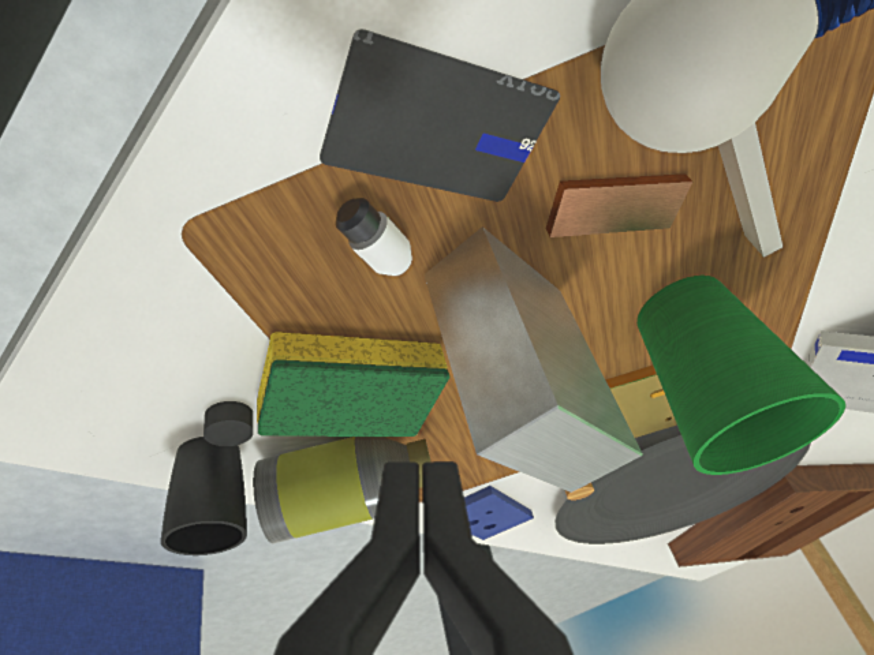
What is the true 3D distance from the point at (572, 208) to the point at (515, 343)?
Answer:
78 millimetres
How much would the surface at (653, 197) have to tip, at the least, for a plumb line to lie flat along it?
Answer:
90 degrees
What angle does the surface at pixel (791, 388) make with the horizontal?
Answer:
83 degrees
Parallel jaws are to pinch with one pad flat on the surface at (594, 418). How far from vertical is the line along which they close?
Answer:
89 degrees
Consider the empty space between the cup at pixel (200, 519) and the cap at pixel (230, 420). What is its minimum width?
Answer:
9 millimetres
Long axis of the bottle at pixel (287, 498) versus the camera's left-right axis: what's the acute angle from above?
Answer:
6 degrees
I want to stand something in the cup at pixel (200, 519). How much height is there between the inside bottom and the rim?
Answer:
51 millimetres
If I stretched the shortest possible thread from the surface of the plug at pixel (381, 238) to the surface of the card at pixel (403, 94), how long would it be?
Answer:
10 millimetres
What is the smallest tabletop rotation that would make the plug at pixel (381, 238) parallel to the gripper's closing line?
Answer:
59 degrees
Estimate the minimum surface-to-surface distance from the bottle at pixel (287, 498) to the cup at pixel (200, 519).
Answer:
5 millimetres
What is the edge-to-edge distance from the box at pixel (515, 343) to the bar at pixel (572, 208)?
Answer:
19 millimetres
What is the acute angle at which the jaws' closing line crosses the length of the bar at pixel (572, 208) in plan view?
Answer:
5 degrees
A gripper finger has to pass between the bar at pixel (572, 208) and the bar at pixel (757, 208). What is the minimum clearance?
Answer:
17 millimetres
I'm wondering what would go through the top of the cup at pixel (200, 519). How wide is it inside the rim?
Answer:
42 millimetres
